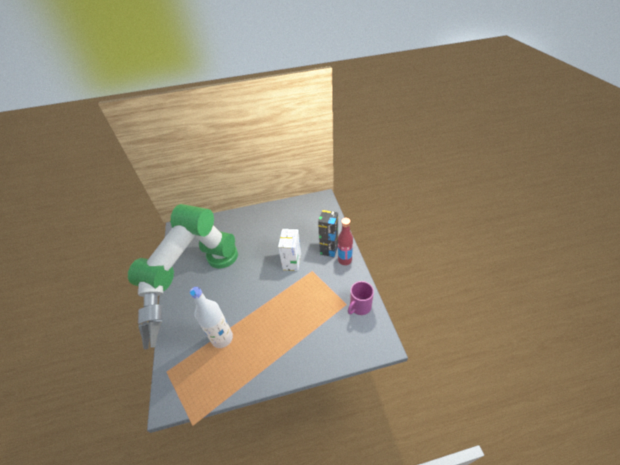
| the bottle near x=345, y=243 depth | 126 cm |
| Euclidean the mug near x=360, y=293–the point at x=355, y=235 | 130 cm |
| camera range to the mug near x=360, y=293 | 123 cm |
| depth reading for the point at x=182, y=229 | 114 cm |
| camera-nearest of the point at x=476, y=301 and the point at x=145, y=334 | the point at x=145, y=334 |
